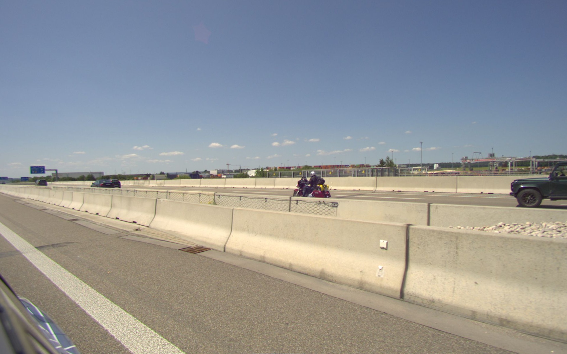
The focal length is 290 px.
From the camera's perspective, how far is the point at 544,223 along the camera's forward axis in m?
4.51

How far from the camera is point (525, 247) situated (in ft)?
9.46

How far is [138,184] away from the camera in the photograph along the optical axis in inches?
2452

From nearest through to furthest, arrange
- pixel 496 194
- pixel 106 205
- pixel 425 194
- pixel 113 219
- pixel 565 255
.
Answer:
1. pixel 565 255
2. pixel 113 219
3. pixel 106 205
4. pixel 496 194
5. pixel 425 194

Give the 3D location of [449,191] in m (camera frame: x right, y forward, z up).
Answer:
(12.31, 21.30, -1.05)

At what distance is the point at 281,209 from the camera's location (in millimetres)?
8169

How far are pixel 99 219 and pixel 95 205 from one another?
1584mm

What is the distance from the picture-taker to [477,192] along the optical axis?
20.1 meters

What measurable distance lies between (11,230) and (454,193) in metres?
24.0

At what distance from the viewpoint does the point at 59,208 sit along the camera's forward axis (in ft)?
50.4

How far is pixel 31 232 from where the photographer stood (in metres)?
8.74

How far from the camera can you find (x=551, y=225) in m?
4.42

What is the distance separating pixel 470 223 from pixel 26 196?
30.5 metres

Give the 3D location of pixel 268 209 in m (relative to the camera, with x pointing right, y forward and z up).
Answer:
(-0.29, 8.49, -0.94)

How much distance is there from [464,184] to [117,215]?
21402 mm

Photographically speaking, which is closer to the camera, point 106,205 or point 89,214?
point 106,205

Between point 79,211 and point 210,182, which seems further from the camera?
point 210,182

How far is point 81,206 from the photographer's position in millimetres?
13052

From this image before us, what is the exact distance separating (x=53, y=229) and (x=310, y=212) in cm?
792

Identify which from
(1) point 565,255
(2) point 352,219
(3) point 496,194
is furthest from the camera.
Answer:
(3) point 496,194

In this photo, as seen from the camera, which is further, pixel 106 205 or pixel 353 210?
pixel 106 205

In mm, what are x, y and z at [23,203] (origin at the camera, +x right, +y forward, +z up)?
(-17932, 20697, -1854)

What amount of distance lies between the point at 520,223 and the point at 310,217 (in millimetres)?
4143
